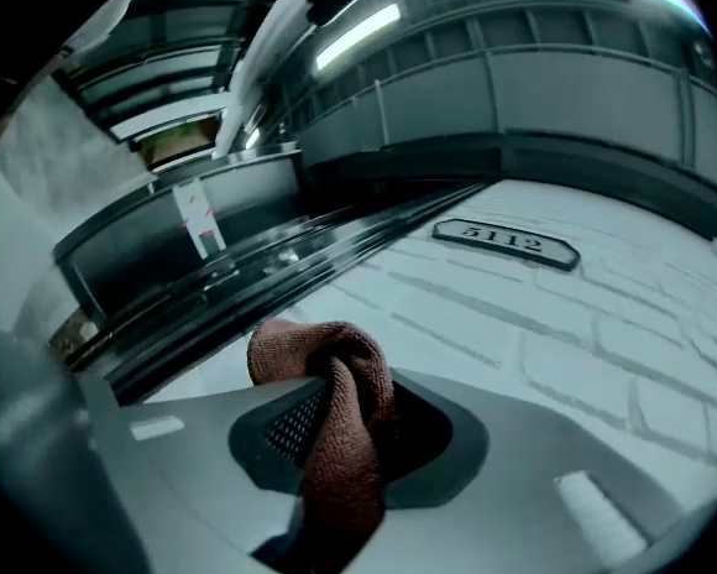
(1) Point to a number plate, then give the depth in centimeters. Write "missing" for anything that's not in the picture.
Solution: x=508, y=244, 25 cm
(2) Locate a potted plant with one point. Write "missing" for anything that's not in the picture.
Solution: missing
